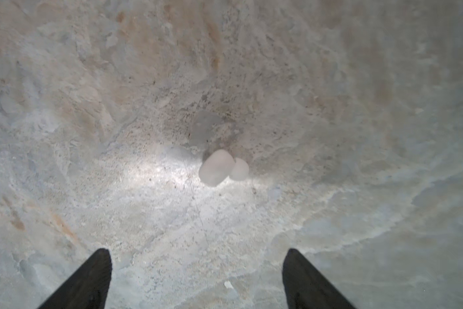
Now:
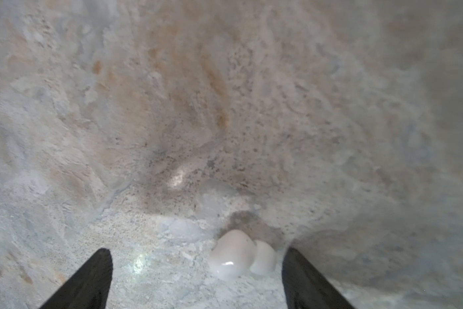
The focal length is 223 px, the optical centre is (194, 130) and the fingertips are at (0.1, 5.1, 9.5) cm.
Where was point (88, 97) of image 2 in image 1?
[109, 41]
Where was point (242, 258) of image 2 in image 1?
[224, 176]
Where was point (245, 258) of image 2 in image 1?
[227, 176]
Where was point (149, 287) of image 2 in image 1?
[143, 216]
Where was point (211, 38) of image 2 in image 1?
[211, 0]
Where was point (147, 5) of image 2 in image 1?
out of view
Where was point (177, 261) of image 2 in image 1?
[170, 186]
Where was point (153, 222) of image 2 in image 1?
[153, 152]
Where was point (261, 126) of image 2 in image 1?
[242, 66]
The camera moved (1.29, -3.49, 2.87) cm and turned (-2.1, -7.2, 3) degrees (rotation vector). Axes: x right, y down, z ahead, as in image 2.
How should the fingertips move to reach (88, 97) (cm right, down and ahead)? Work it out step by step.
Match in image 1: (109, 41)
Lens distortion: small, but non-square pixels can throw off triangulation
Depth ≈ 9.9 cm
Right of the camera = (x - centre x) * depth / focal length = (88 - 194) * 9.9 / 223 = -4.7 cm
Down from the camera = (y - centre y) * depth / focal length = (97 - 130) * 9.9 / 223 = -1.5 cm
From the fingertips = (right, down, depth) - fingertips = (-4.7, -1.5, 9.9) - (0.1, 5.1, 9.5) = (-4.8, -6.6, 0.4) cm
Between the fingers? no
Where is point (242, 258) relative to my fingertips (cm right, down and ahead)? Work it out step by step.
Match in image 1: (224, 176)
Lens distortion: small
Without the rotation = (224, 176) rotated by (2.1, 7.2, -3) degrees = (255, 166)
Disparity in y = 166 - 258 = -92 px
Pixels from centre = 166 - 130 = 36 px
Depth = (focal length * move down - pixels from centre * move ahead) / disparity = (223 * (-3.49) - 36 * 2.87) / (-92) = (-778.27 - 103.32) / (-92) = -881.59 / (-92) = 9.6 cm
Right of the camera ≈ 2.1 cm
Down from the camera ≈ 5.1 cm
From the fingertips = (right, down, depth) - fingertips = (2.1, 5.1, 9.6) - (0.1, 5.1, 9.5) = (2.0, 0.0, 0.1) cm
Between the fingers? maybe
